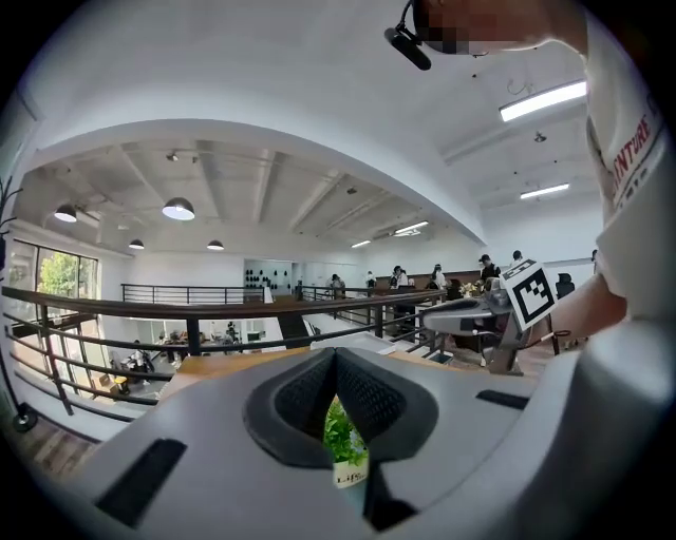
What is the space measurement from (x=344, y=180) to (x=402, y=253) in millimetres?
3467

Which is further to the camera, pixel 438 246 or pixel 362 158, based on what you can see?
pixel 438 246

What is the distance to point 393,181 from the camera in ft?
4.733

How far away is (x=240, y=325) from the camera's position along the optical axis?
561.7cm

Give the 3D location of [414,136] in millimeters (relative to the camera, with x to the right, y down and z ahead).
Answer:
(1215, -2053, 1856)

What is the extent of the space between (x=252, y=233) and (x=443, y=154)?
6189mm

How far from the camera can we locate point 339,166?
124.4 cm

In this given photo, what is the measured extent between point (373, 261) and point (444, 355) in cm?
499.3

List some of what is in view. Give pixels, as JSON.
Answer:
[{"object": "flower", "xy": [343, 435]}]

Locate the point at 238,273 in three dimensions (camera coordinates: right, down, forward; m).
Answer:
(-3.633, 0.106, 5.490)

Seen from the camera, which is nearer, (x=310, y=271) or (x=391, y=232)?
(x=391, y=232)

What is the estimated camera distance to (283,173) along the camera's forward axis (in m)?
3.384

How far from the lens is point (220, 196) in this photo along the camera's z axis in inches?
149.91

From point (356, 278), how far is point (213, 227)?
5746mm

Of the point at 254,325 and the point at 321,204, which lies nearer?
the point at 321,204

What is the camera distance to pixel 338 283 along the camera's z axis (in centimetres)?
571.2

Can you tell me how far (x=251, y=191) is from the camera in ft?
12.777

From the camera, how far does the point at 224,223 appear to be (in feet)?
16.601
